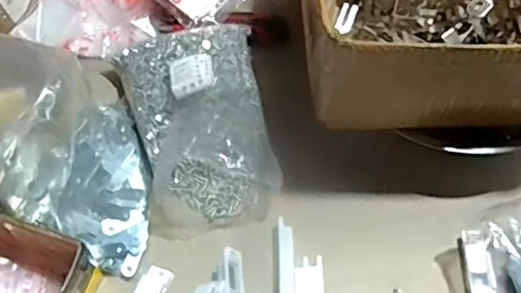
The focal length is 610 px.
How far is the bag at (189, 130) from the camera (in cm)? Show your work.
Edges: (180, 31), (222, 228)
Actual size ≈ 20.6 cm
Size in pixels = √((222 − 180)² + (228 − 31)²) = 201 px
Depth = focal length × actual size ÷ size in pixels = 610 × 20.6 ÷ 201 = 62.5 cm
